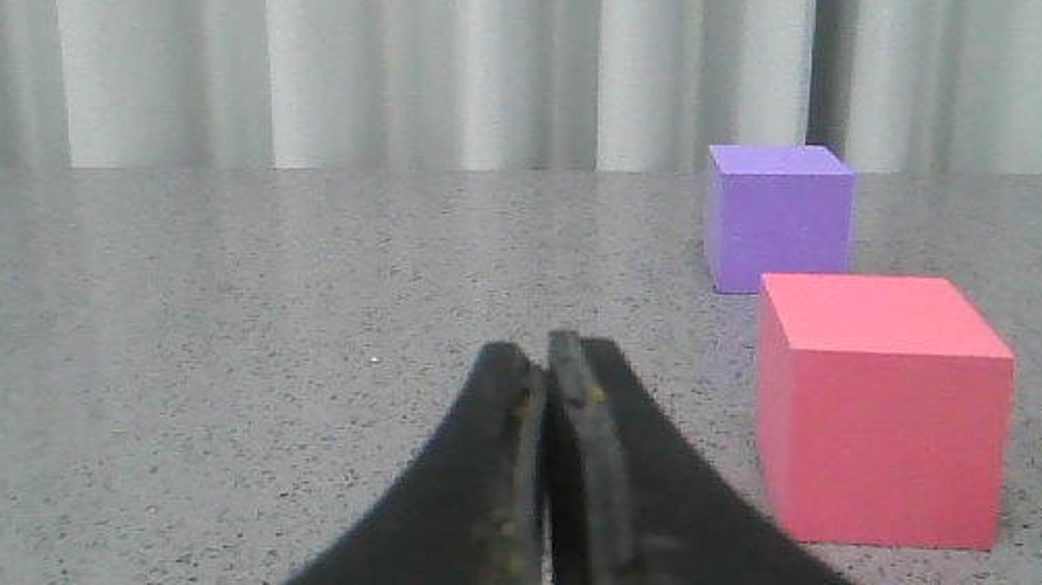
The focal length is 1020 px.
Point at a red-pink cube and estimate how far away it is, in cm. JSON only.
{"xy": [885, 376], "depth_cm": 28.2}
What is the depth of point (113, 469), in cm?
33.6
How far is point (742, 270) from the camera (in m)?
0.49
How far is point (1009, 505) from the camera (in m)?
0.32
